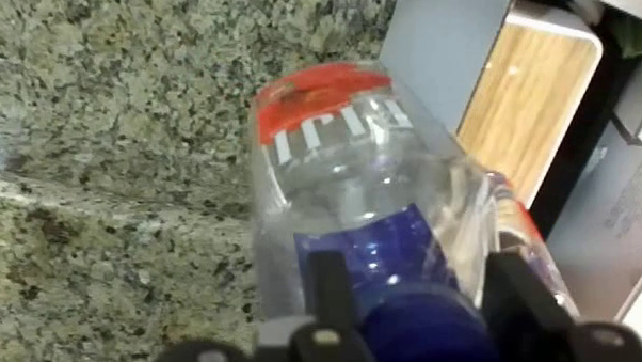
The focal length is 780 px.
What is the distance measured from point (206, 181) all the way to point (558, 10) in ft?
1.017

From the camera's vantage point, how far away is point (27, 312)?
1.994 ft

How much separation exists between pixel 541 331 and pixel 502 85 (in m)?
0.353

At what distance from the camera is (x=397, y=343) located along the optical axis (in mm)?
144

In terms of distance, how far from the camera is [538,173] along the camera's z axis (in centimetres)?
50.8

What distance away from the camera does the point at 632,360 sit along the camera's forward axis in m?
0.123

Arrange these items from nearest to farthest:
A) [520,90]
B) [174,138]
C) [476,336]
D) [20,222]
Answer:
[476,336] → [520,90] → [20,222] → [174,138]

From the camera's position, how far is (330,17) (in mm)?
623

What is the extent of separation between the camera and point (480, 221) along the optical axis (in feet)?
0.618

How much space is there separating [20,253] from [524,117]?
0.374m

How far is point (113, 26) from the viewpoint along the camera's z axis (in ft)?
2.017

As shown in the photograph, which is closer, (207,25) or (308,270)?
(308,270)

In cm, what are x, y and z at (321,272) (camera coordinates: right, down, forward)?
(0.0, 1.9, 15.7)

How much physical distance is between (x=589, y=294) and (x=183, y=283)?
295mm

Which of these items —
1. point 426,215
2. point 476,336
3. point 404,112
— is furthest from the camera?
point 404,112

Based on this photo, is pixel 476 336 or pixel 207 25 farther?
pixel 207 25

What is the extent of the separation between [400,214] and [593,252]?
1.300 feet

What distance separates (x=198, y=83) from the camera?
25.35 inches

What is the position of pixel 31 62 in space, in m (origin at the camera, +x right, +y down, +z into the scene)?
(-0.233, -0.095, 0.625)

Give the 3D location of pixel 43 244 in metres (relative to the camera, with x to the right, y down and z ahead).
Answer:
(-0.209, 0.047, 0.576)

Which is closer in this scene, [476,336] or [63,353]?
[476,336]

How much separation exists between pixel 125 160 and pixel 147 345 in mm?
156

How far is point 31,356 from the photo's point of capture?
24.86 inches
